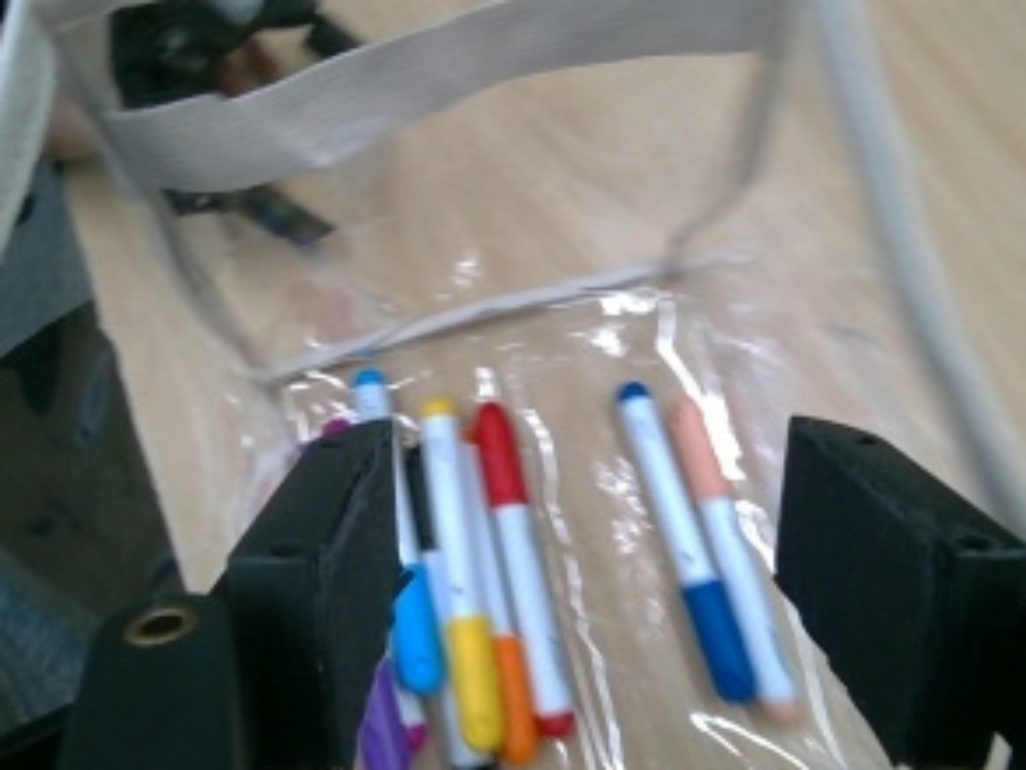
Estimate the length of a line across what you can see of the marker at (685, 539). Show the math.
Physical span: about 13.6 cm
Edge pixels: (631, 382), (742, 703)
Apparent span = sqrt((742 - 631)^2 + (703 - 382)^2) = 340 px
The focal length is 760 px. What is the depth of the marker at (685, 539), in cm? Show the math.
Depth = focal length * physical span / apparent span = 760 * 13.6 / 340 = 30.4 cm
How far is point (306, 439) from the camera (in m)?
0.331
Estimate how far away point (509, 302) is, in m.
0.348
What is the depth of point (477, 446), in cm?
31.8
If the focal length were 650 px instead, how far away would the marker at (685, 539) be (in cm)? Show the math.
Depth = focal length * physical span / apparent span = 650 * 13.6 / 340 = 26.0 cm
